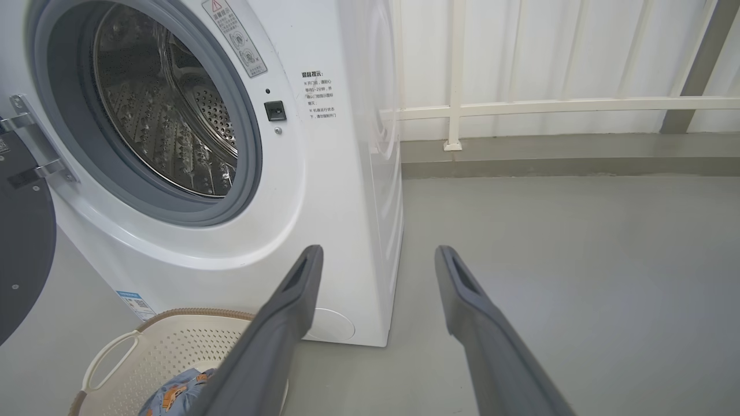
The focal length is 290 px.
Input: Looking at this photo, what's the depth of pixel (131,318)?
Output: 0.655 meters
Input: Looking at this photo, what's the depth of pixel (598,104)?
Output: 0.910 meters
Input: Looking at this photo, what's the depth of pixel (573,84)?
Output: 0.920 meters
